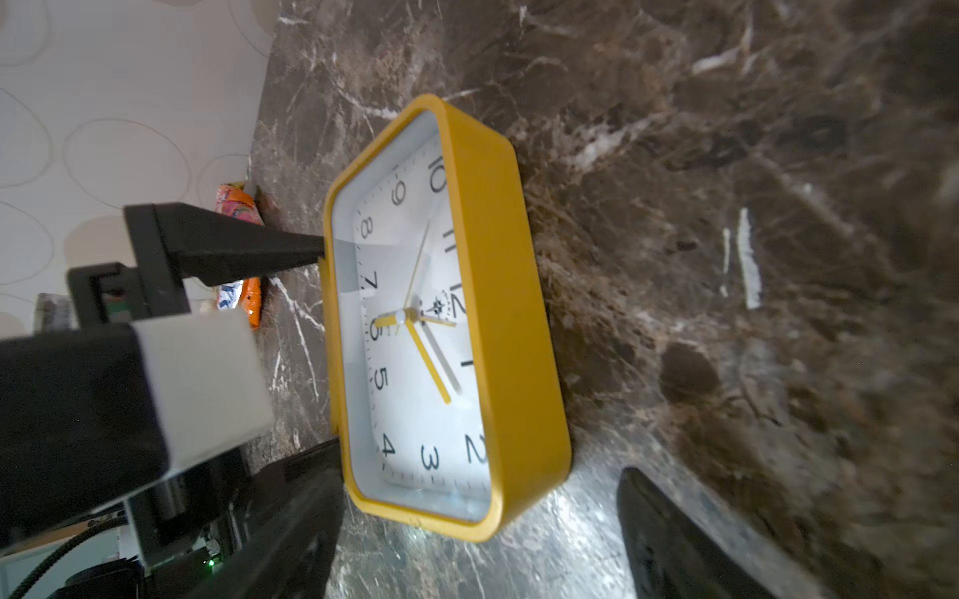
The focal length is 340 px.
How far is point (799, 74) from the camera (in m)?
0.088
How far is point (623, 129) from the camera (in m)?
0.117
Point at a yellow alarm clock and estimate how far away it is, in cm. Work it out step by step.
Location: (447, 402)
Opposite edges: (392, 121), (471, 540)
Span in pixels = √((471 - 392)² + (540 - 121)²) = 426 px
Physical span ≈ 14.6 cm
Depth = focal length · physical span / span in pixels = 340 · 14.6 / 426 = 11.7 cm
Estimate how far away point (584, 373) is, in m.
0.123
